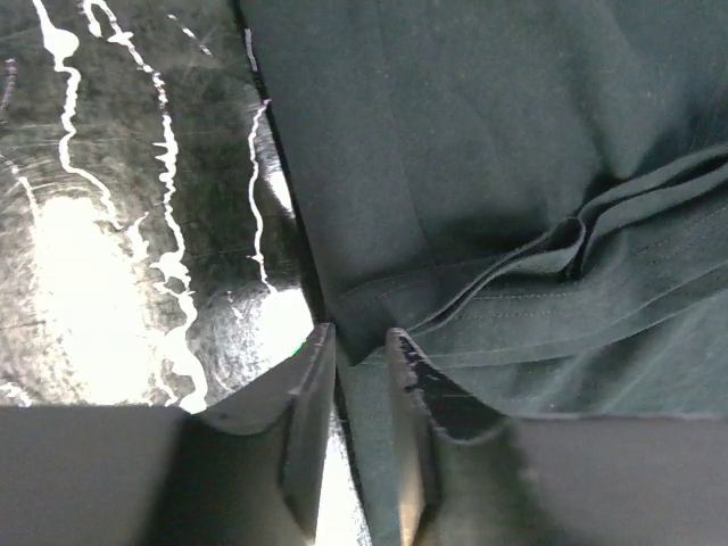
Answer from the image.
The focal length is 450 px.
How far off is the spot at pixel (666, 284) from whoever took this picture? About 21.6 centimeters
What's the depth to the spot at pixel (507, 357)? About 19.7 centimeters
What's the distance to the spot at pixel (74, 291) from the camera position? About 14.2 centimeters
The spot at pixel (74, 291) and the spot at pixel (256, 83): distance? About 8.9 centimeters
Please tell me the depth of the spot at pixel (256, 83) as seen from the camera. About 14.0 centimeters
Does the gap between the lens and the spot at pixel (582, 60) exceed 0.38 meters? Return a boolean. False
